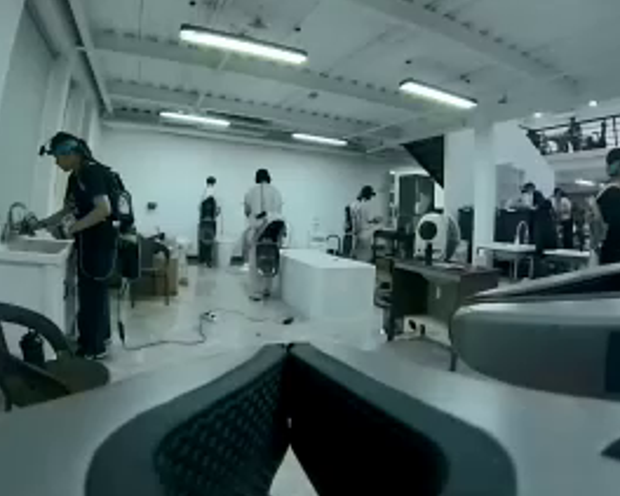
(1) Find out if the surface at x=529, y=196 is farther than 7 metres from the camera
Solution: no
(2) Looking at this photo, would you say the surface at x=66, y=271 is nearer to the camera than the surface at x=325, y=200?
Solution: yes
(3) Of the two, the surface at x=214, y=128 and the surface at x=45, y=3, which one is farther back?
Solution: the surface at x=214, y=128
(4) How far are the surface at x=66, y=271 and the surface at x=214, y=128 from each other?
Solution: about 2.95 metres
(5) What's the distance to the surface at x=275, y=99 from the camera position?
Solution: about 4.31 metres
(6) Please give distance of the surface at x=325, y=200 from the surface at x=529, y=196.
Solution: about 2.96 metres
(7) Tell me the distance from the viewpoint to the surface at x=210, y=161.
Solution: about 4.32 metres
(8) Find the real distance, not the image one, between the surface at x=45, y=3 and the surface at x=210, y=161.
Solution: about 2.69 metres
